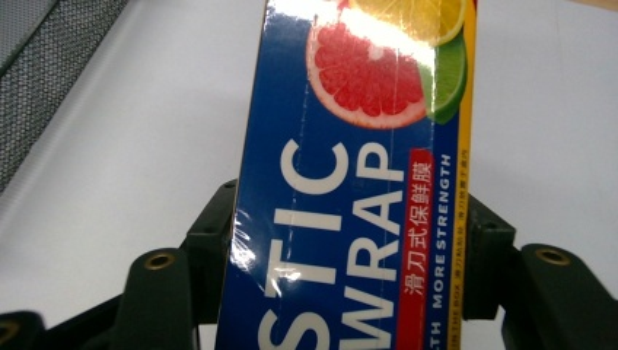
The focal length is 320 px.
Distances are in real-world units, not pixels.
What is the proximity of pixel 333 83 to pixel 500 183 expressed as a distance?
219mm

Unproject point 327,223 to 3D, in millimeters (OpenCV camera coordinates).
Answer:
(4, 11, 70)

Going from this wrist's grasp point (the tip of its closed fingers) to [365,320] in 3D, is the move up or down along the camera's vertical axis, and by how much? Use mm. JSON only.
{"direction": "down", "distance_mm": 24}

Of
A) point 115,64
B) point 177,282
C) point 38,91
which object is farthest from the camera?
point 115,64

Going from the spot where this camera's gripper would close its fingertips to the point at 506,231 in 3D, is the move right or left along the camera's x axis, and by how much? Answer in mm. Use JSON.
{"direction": "right", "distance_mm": 37}

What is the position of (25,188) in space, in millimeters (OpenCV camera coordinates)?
(-211, 11, 235)

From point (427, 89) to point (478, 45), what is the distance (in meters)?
0.260

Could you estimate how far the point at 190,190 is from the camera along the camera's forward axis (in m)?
0.236

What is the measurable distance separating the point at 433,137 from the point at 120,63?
29.2cm

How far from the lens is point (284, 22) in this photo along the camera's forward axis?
7.7 cm

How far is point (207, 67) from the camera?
0.273 meters

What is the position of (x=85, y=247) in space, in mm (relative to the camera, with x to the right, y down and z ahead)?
(-157, 51, 221)

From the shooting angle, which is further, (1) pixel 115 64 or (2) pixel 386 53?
(1) pixel 115 64

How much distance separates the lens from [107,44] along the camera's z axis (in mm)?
280

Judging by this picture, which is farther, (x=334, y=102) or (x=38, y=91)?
(x=38, y=91)

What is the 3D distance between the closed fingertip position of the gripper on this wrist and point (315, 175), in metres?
0.042

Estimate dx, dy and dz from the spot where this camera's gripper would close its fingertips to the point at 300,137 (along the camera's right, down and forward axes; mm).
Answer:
(-11, -15, -39)

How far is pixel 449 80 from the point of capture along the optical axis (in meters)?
0.073

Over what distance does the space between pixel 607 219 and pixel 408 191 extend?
258mm

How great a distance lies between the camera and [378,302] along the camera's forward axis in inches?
2.65

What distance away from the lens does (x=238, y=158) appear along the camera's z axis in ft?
0.805

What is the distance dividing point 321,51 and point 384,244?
0.047 m

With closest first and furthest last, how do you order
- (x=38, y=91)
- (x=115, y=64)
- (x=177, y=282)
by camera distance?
(x=177, y=282)
(x=38, y=91)
(x=115, y=64)

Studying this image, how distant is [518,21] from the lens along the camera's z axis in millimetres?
291

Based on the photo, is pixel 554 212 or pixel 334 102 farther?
pixel 554 212

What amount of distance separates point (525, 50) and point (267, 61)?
0.300 meters

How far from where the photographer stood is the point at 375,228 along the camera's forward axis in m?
0.070
